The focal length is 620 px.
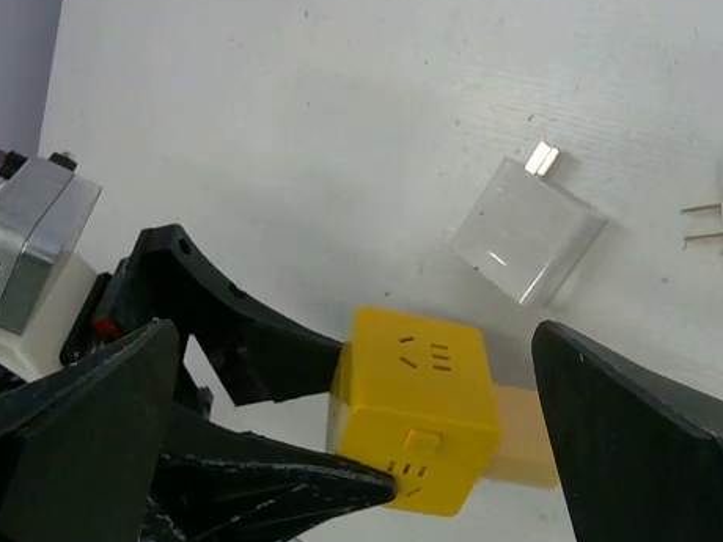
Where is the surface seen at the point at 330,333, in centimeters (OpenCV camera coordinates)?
(-2.0, 4.2, 41.2)

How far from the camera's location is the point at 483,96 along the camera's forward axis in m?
0.344

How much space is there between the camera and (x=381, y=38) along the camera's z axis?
1.268 ft

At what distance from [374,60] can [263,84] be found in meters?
0.101

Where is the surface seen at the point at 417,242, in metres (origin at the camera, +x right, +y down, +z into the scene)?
(0.033, -0.017, 0.371)

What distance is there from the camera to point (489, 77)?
0.342m

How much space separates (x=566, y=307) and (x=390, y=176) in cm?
13.4

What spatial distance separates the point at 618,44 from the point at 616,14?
0.049 feet

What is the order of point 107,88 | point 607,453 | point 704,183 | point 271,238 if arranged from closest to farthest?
1. point 607,453
2. point 704,183
3. point 271,238
4. point 107,88

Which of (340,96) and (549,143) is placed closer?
(549,143)

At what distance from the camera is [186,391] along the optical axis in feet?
0.919

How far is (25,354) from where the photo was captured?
7.66 inches

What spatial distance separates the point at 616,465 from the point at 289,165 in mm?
360

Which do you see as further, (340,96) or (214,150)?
(214,150)

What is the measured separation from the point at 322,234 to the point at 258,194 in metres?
0.071

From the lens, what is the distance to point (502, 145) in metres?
0.337

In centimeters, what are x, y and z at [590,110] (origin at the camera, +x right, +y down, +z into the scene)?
(11.5, -8.1, 30.8)

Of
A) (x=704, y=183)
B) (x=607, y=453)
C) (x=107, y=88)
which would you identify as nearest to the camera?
(x=607, y=453)

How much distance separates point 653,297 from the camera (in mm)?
291

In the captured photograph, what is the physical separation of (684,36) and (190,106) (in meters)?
0.364

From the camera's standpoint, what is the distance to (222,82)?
0.480 metres

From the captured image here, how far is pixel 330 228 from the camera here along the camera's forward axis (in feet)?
1.351

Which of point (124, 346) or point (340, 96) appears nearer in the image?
point (124, 346)
